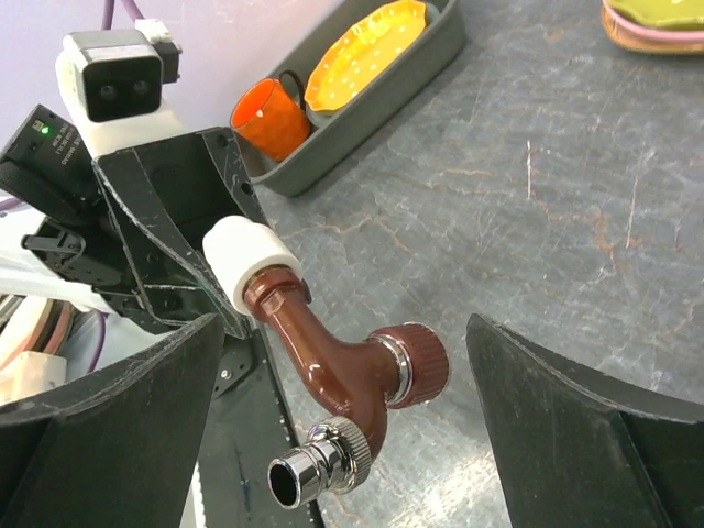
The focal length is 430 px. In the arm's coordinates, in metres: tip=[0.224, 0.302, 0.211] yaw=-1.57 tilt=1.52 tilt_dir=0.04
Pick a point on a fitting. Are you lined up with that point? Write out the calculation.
Fitting: pixel (333, 461)
Spot straight below the gripper: (401, 363)
Error right in the picture: about -0.006 m
Error up in the picture: about -0.043 m
Picture right, in the arm's axes = (cos(yaw), sin(yaw)) = (cos(-1.57), sin(-1.57)) = (0.001, -1.000)
Picture up, in the arm's axes = (-sin(yaw), cos(yaw)) = (1.000, 0.001)
Move = error right * picture right + error up * picture up = -0.006 * (0.001, -1.000) + (-0.043) * (1.000, 0.001) = (-0.043, 0.006) m
New position = tip + move = (0.224, 0.302) + (-0.043, 0.006) = (0.181, 0.308) m
Distance to move = sqrt((-0.043)^2 + 0.006^2) = 0.043 m
Lined up (within 0.02 m)? 0.043 >= 0.02, so no
